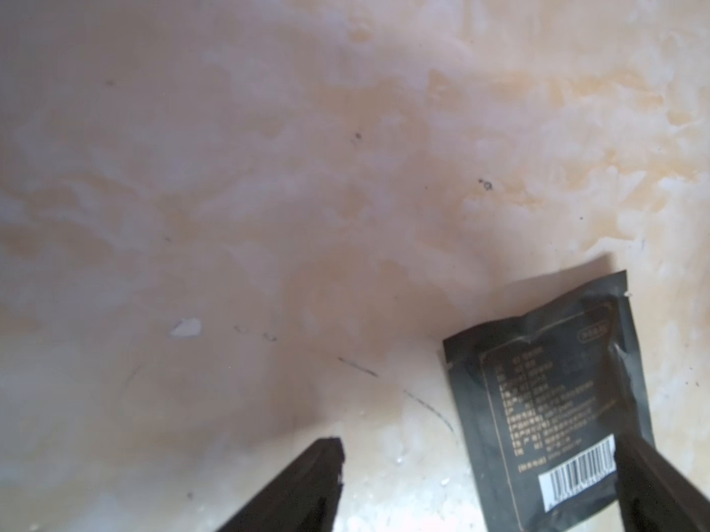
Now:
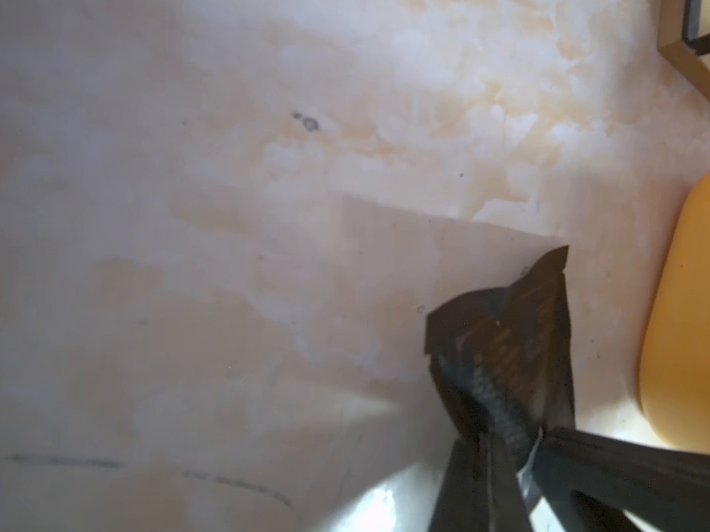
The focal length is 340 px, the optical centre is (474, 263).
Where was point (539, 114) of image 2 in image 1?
[648, 171]
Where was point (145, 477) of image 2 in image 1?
[387, 386]
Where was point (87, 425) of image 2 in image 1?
[368, 349]
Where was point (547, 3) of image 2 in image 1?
[659, 85]
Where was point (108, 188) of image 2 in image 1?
[391, 223]
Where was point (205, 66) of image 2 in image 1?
[438, 156]
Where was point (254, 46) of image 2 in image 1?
[462, 142]
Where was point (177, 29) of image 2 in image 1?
[428, 137]
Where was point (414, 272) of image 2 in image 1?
[542, 286]
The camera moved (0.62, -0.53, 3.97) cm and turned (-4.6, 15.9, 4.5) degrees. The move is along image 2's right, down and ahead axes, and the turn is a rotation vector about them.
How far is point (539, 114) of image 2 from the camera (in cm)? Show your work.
Same point in image 1: (648, 171)
Lens distortion: small, but non-square pixels can throw off triangulation
Depth by eye ≈ 12.0 cm
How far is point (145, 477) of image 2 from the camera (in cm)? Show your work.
Same point in image 1: (387, 386)
Lens distortion: small, but non-square pixels can throw off triangulation
Depth by eye ≈ 6.5 cm
